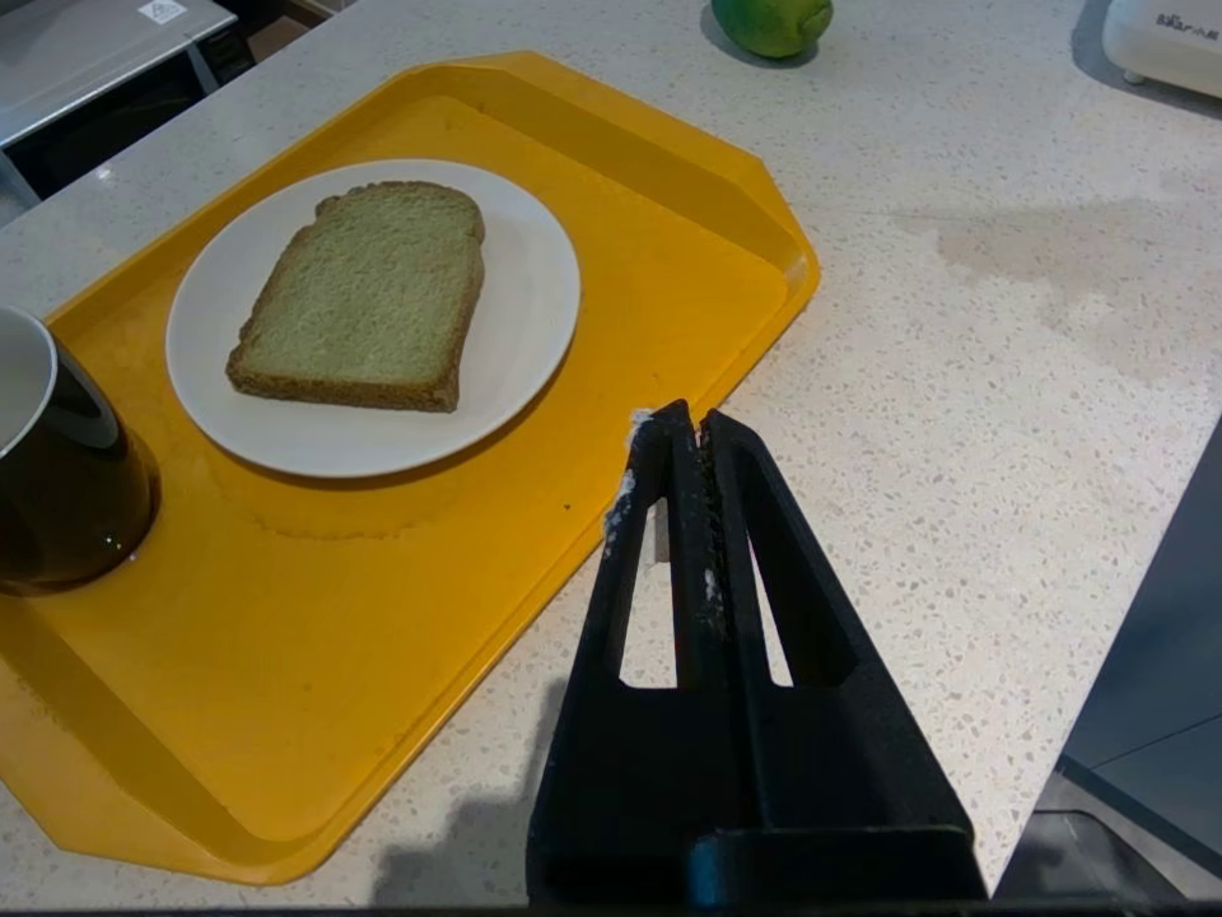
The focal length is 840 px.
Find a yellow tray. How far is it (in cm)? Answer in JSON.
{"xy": [340, 611], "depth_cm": 34.6}
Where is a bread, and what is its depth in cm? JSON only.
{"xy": [364, 298], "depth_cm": 39.7}
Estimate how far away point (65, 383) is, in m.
0.304
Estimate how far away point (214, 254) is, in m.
0.423
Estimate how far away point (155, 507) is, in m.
0.371
